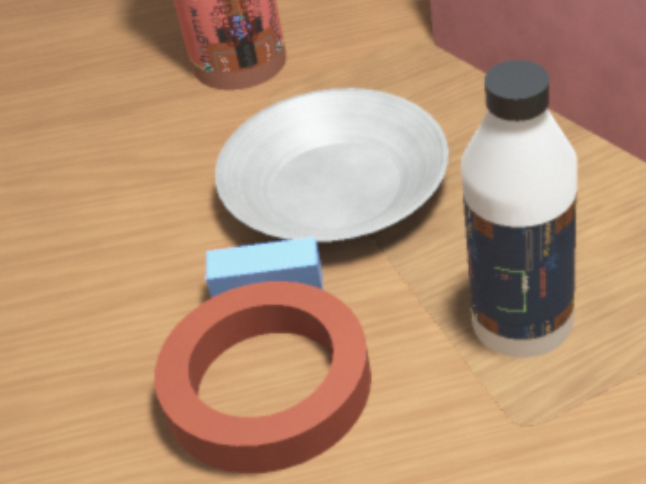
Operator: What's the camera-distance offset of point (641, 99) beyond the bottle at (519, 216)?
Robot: 6 inches
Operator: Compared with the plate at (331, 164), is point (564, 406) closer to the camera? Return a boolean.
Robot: true
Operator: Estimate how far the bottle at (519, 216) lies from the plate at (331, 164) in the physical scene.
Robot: 9 inches
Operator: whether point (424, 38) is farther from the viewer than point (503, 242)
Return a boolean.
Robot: true
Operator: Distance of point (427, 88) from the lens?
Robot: 32 inches
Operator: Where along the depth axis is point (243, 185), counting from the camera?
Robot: 29 inches
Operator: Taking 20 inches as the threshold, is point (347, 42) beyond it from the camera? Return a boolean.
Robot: true
